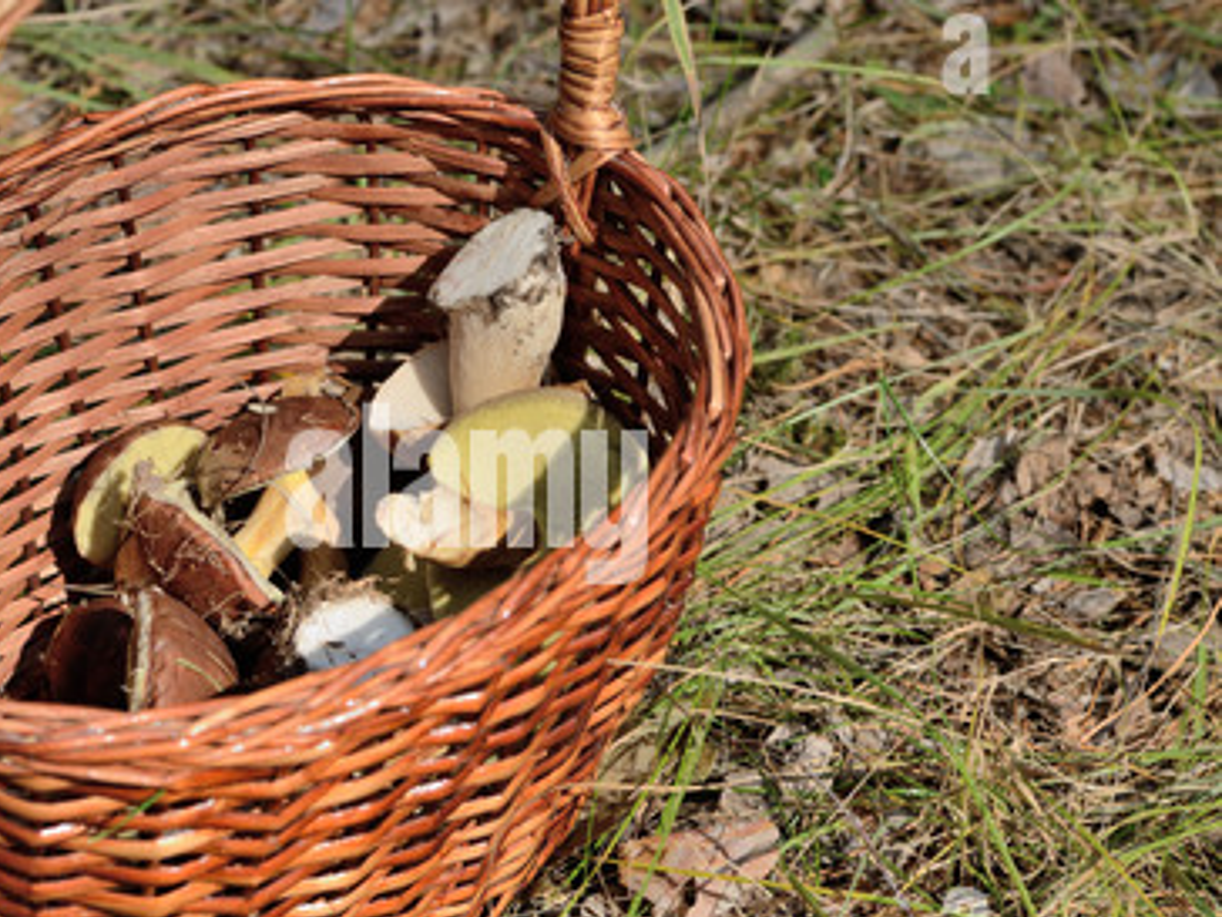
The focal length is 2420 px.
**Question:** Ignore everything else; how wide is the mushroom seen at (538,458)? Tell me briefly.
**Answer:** I'd say 2.9 inches.

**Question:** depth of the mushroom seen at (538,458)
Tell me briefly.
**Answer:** Estimated at 32.9 inches.

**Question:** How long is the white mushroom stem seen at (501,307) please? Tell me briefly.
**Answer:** Probably 2.9 inches.

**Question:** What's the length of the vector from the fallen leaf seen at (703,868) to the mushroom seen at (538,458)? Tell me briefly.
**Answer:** roughly 6.3 inches

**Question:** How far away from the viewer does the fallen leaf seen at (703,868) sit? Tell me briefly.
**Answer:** About 34.2 inches from the camera.

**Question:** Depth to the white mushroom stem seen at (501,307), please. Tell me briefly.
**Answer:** Maybe 33.7 inches.

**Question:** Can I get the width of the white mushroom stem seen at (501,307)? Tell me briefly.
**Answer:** About 1.8 inches, judging by the image.

